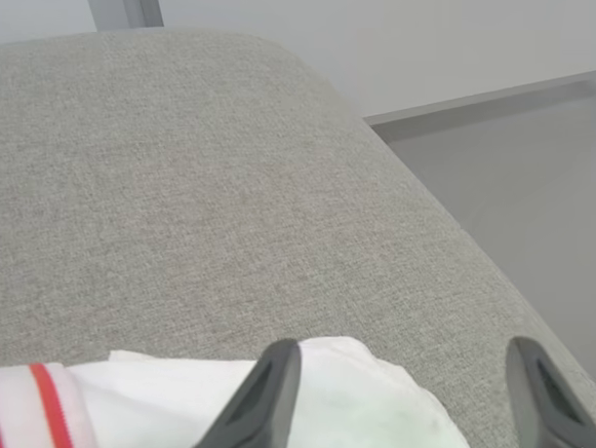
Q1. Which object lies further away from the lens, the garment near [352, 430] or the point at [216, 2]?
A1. The point at [216, 2]

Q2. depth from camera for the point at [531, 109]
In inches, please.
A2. 38.7 in

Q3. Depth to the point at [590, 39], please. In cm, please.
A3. 85.8 cm

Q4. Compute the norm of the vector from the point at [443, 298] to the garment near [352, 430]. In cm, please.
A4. 9.0 cm

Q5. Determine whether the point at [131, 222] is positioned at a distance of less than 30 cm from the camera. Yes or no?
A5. Yes

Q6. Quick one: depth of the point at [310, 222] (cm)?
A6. 24.4 cm

